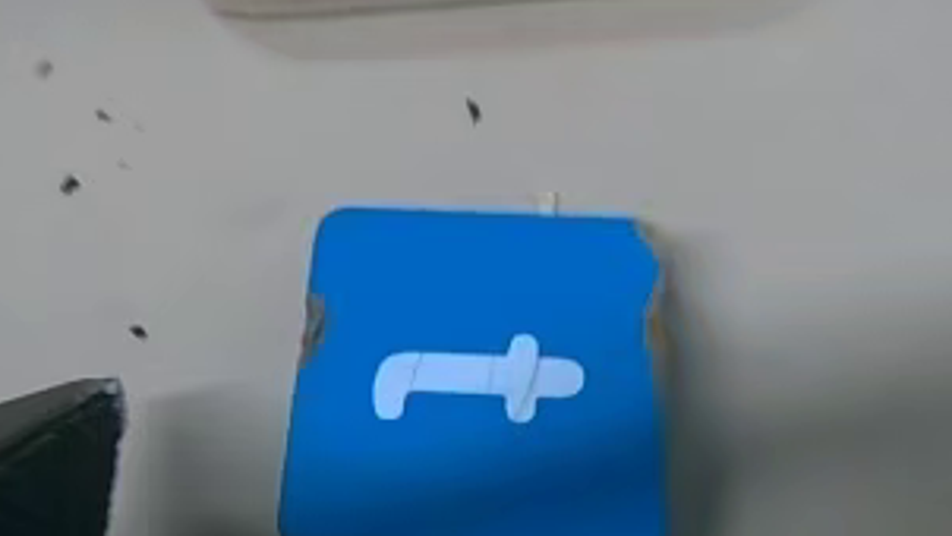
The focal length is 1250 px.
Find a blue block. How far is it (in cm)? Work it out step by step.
Pixel: (474, 417)
Opposite edges: (296, 388), (661, 406)
Span in pixels = sqrt((661 - 296)^2 + (406 - 388)^2) = 365 px
Actual span: about 3.2 cm
Depth = focal length * actual span / span in pixels = 1250 * 3.2 / 365 = 11.0 cm
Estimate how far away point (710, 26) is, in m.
0.137
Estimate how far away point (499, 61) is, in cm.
13.8
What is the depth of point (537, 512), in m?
0.104
